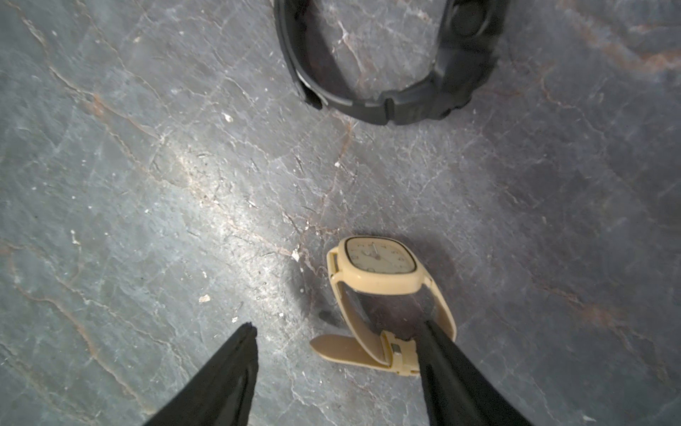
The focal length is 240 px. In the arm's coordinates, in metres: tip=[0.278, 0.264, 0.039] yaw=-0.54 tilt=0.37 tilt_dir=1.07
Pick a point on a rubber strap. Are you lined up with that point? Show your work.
Rubber strap: pixel (357, 322)
Spot straight below the gripper: (338, 304)
Gap right in the picture ≈ 0.008 m
Gap up in the picture ≈ 0.002 m
Picture right, in the arm's axes = (cos(yaw), sin(yaw)) = (cos(-0.54), sin(-0.54)) = (0.858, -0.514)
Picture up, in the arm's axes = (-sin(yaw), cos(yaw)) = (0.514, 0.858)
Move = gap right × picture right + gap up × picture up = 0.008 × (0.858, -0.514) + 0.002 × (0.514, 0.858) = (0.008, -0.002) m
New position = tip + move = (0.278, 0.264) + (0.008, -0.002) = (0.286, 0.262) m
Distance to move = √(0.008² + (-0.002)²) = 0.008 m
Lined up (within 0.02 m)? 0.008 < 0.02, so yes
